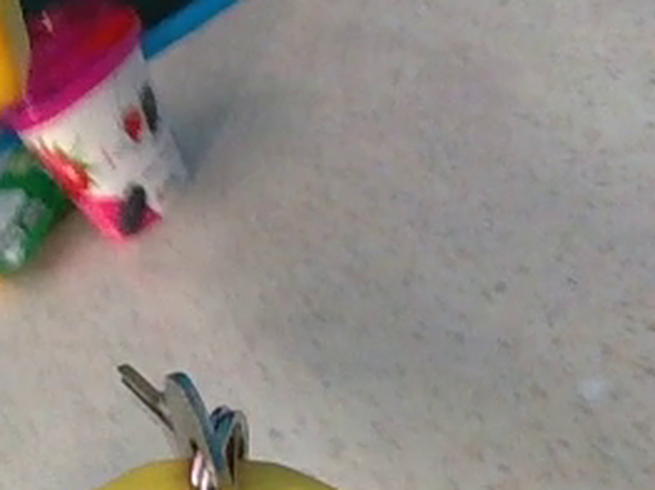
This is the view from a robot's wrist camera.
The physical width of the pink-lidded cup at (88, 118) comes out to 0.073 m.
At full length, the pink-lidded cup at (88, 118) measures close to 0.128 m.
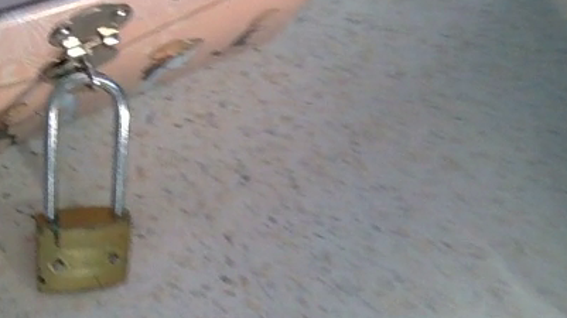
The physical width of the padlock comes out to 0.024 m.
